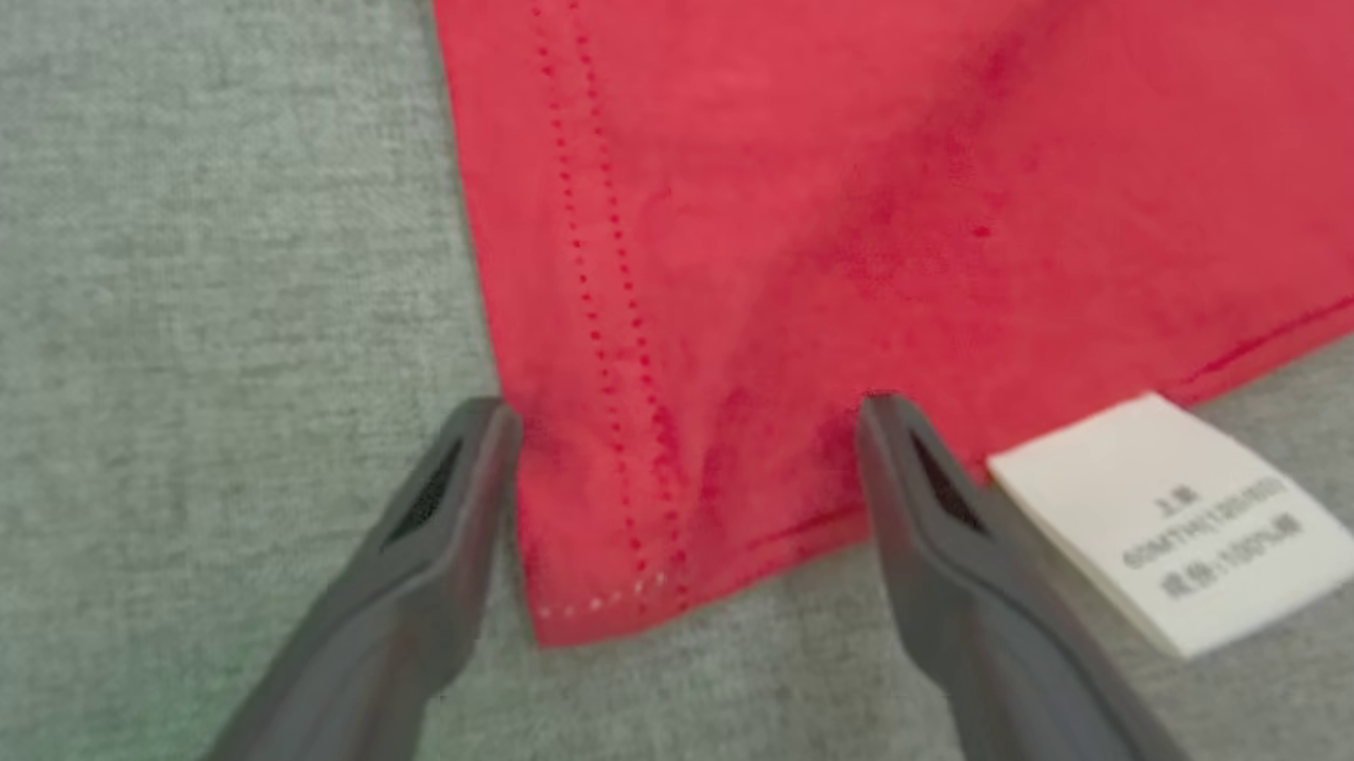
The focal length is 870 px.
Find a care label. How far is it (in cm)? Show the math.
Pixel: (1177, 529)
Endpoints: (1081, 421), (1282, 617)
Apparent size = √((1282 − 1081)² + (617 − 421)²) = 281 px
Physical size ≈ 2.9 cm
Depth = focal length × physical size / apparent size = 870 × 2.9 / 281 = 9.0 cm
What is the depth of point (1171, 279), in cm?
12.0
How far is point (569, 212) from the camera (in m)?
0.104
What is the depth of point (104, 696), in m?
0.079
